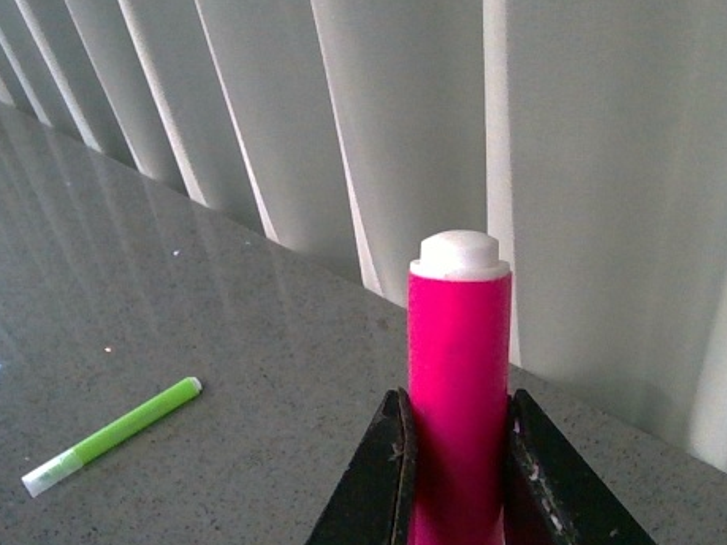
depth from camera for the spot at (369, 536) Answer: about 3in
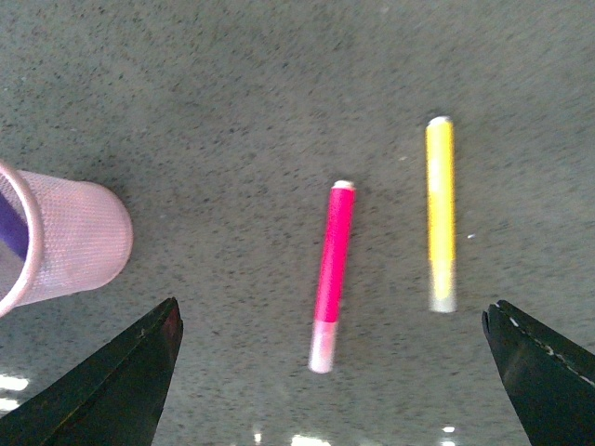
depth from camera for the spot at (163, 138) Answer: about 11in
